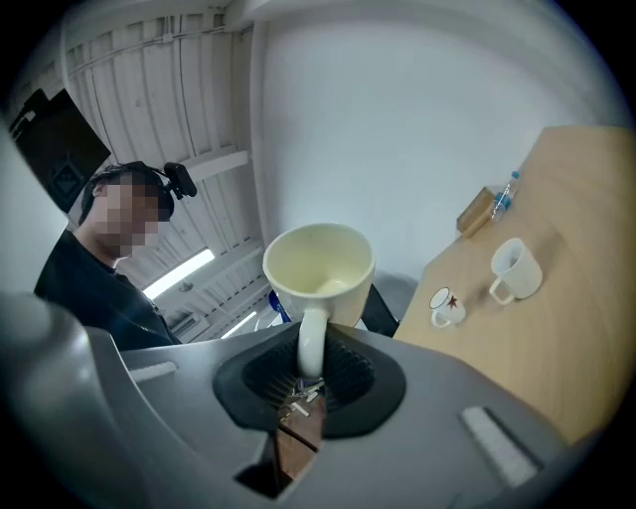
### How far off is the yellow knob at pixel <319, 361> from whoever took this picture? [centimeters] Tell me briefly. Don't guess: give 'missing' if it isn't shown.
missing

### Any handle in view?
Yes

### In this photo, does the spot at pixel <305, 286> lie less than 7cm from the point the shot was taken from?
No

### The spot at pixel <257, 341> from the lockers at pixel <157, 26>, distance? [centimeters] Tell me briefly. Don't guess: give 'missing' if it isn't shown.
missing

